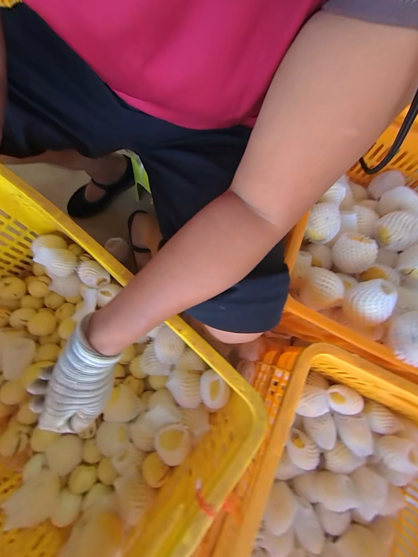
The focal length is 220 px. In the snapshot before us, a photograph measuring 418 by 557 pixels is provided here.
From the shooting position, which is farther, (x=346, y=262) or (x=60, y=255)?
(x=60, y=255)

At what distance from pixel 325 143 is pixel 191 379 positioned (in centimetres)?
40.5

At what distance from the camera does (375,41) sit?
11.2cm

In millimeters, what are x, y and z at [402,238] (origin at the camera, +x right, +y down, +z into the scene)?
(335, -69, 376)

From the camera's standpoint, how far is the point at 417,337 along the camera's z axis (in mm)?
280

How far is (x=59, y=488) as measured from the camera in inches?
15.12

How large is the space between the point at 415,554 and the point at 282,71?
77.5 centimetres

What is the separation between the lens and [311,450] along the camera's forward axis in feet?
1.447

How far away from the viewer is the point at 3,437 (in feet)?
1.361

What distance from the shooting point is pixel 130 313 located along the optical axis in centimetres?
22.1

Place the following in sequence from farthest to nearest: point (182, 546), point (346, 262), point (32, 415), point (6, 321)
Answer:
1. point (6, 321)
2. point (32, 415)
3. point (346, 262)
4. point (182, 546)

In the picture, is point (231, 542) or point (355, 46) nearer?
point (355, 46)

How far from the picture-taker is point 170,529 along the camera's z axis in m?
0.258

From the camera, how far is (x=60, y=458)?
0.402m

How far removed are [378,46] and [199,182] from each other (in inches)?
10.05

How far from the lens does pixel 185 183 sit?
13.76 inches

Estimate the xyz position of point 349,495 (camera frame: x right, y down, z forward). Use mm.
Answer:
(259, 401, 402)

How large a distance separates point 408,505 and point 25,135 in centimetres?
100.0

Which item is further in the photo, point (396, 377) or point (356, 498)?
point (356, 498)

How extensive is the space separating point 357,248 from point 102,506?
60.8 cm

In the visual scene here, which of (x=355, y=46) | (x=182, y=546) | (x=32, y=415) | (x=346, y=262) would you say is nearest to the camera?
(x=355, y=46)

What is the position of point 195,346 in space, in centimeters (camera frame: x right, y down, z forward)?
(-1.7, 8.8, 28.2)

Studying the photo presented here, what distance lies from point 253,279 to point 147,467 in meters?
0.400
